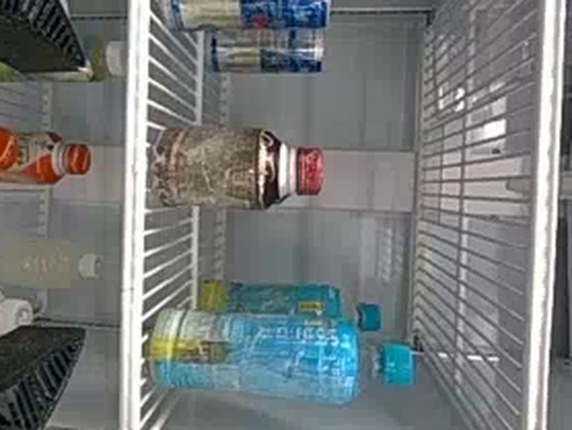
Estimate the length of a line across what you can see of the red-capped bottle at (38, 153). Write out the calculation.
True span ≈ 6.1 cm
Opposite edges: (38, 132), (38, 184)
Apparent span = 184 − 132 = 52 px
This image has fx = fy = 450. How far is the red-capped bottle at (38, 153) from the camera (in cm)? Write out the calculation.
Distance = focal length × true span ÷ apparent span = 450 × 6.1 ÷ 52 = 52.8 cm
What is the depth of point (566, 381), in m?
0.522
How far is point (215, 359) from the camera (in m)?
0.344
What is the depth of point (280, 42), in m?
0.485
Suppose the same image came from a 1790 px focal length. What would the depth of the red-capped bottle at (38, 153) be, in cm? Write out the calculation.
Distance = focal length × true span ÷ apparent span = 1790 × 6.1 ÷ 52 = 210.0 cm
